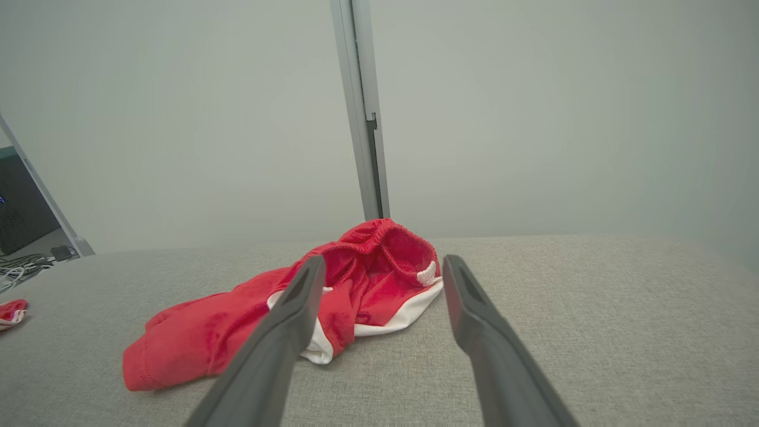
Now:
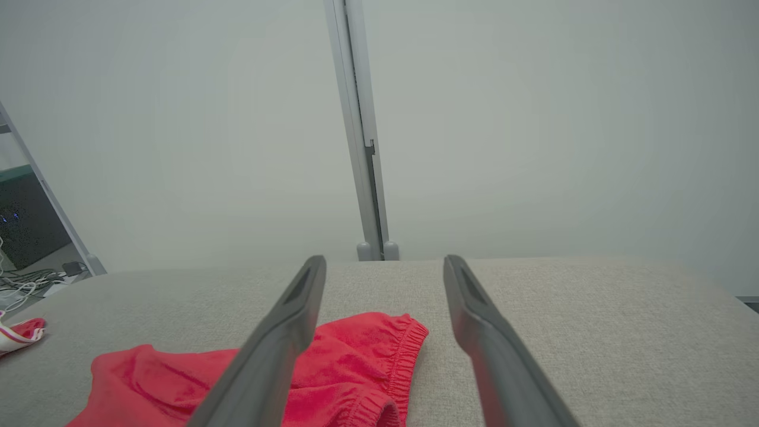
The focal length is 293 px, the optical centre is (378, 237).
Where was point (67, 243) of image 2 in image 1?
[56, 228]
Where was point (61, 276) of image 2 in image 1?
[50, 261]
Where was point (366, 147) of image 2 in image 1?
[368, 121]
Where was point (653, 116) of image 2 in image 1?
[669, 90]
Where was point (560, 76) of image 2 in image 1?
[575, 45]
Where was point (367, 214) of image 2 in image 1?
[368, 193]
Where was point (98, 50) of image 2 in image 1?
[79, 15]
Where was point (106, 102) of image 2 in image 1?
[89, 72]
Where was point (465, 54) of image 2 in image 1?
[474, 19]
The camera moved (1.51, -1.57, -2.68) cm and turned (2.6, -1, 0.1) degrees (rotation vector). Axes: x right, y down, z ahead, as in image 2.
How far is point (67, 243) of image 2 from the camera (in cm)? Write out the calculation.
Same point in image 1: (56, 228)
Lens distortion: too large to triangulate
Depth by eye ≈ 186.9 cm
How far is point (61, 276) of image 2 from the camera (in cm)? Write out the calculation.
Same point in image 1: (50, 261)
Lens distortion: too large to triangulate
Depth by eye ≈ 135.8 cm
